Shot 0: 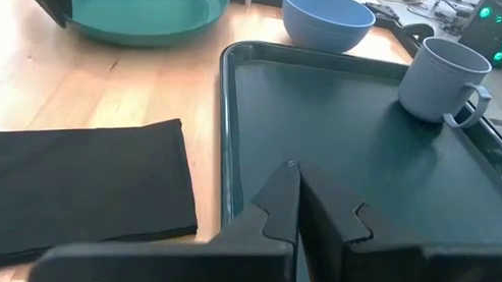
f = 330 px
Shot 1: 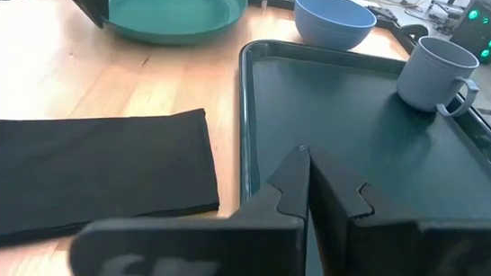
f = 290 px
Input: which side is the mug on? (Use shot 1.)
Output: Right
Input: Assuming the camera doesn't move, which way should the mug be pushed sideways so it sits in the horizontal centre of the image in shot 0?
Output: Left
